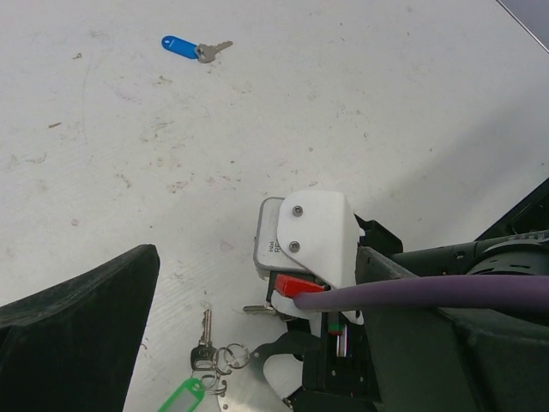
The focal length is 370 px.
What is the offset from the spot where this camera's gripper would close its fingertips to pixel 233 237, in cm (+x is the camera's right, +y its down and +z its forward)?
(-3.3, 1.3, 22.2)

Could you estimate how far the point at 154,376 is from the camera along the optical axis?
0.31 meters

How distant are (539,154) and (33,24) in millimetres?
661

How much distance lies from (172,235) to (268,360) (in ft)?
0.48

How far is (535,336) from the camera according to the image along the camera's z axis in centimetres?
6.1

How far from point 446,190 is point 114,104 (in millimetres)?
398

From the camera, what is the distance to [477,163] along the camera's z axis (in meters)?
0.48

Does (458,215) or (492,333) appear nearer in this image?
(492,333)

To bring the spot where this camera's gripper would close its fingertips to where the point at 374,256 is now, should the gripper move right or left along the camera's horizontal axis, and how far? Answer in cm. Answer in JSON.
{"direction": "right", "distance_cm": 4.2}

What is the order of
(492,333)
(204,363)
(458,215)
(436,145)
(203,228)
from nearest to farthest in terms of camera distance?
1. (492,333)
2. (204,363)
3. (203,228)
4. (458,215)
5. (436,145)

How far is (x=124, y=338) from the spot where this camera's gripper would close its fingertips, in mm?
57

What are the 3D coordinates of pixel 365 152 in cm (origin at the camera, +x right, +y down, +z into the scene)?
(11.0, -6.4, 45.0)

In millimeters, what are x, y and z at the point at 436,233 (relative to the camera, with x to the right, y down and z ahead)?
(186, 31, 429)

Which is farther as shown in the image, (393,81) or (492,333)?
(393,81)

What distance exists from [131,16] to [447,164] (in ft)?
1.42

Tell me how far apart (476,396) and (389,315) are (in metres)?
0.04

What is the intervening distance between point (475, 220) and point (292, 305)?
13.89 inches

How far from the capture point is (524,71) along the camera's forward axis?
1.900 feet

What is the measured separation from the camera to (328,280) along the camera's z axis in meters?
0.17

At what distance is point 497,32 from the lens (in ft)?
1.98

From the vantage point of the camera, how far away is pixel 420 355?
84 mm

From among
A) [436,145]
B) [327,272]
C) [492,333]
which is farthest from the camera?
[436,145]

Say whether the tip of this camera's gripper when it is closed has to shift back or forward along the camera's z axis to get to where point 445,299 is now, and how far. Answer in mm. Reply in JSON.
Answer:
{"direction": "back", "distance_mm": 68}

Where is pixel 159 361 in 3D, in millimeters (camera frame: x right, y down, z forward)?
(-99, 134, 314)

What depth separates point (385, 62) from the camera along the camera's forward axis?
51.7 cm

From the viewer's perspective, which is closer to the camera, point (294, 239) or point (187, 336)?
point (294, 239)

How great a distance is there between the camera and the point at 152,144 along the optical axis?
0.39 m
